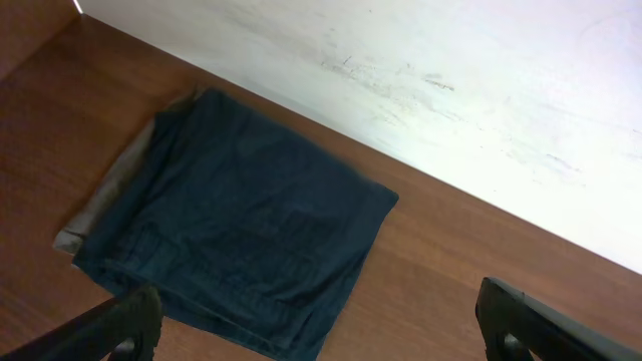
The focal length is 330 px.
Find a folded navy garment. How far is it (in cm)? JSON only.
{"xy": [252, 241], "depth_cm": 38.0}
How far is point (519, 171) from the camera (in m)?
0.457
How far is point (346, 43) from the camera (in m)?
0.382
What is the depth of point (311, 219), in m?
0.402
